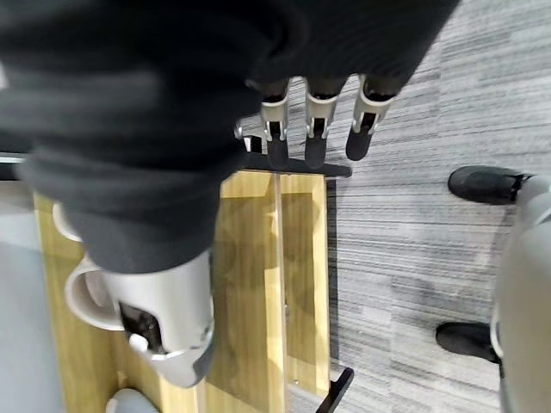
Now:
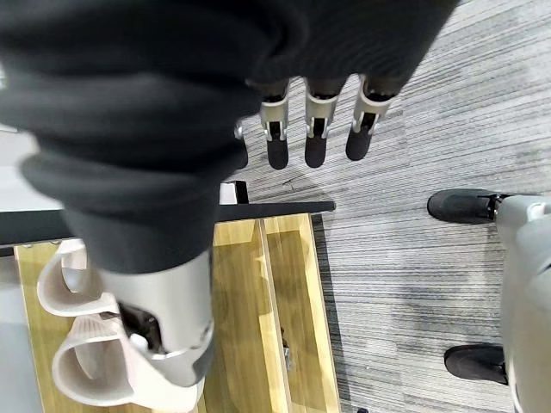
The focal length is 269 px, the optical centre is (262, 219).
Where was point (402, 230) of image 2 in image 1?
[417, 203]
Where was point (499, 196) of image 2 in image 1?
[526, 177]
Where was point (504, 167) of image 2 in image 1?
[536, 147]
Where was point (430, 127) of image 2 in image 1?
[467, 96]
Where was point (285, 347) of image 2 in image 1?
[285, 303]
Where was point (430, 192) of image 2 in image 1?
[454, 166]
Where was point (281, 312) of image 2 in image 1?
[285, 271]
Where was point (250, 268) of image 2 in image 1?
[261, 223]
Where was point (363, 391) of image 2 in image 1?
[352, 353]
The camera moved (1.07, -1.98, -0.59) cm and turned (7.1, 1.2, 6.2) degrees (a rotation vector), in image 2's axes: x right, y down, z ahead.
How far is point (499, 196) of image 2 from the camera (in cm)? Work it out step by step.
Same point in image 1: (526, 177)
Lens distortion: small
Without the rotation = (526, 177) rotated by (-7.1, -1.2, -6.2) degrees = (507, 184)
Disparity in y = 184 - 196 = -12 px
Pixels from centre = 184 - 219 = -35 px
Depth = (focal length * move down - pixels from centre * move ahead) / disparity = (269 * (-1.98) - (-35) * (-0.59)) / (-12) = (-532.62 - 20.65) / (-12) = -553.27 / (-12) = 46.1 cm
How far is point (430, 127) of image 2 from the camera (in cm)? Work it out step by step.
Same point in image 1: (467, 96)
Lens distortion: small
Without the rotation = (467, 96) rotated by (-7.1, -1.2, -6.2) degrees = (437, 116)
Disparity in y = 116 - 127 = -11 px
Pixels from centre = 116 - 219 = -103 px
Depth = (focal length * move down - pixels from centre * move ahead) / disparity = (269 * (-1.98) - (-103) * (-0.59)) / (-11) = (-532.62 - 60.77) / (-11) = -593.39 / (-11) = 53.9 cm
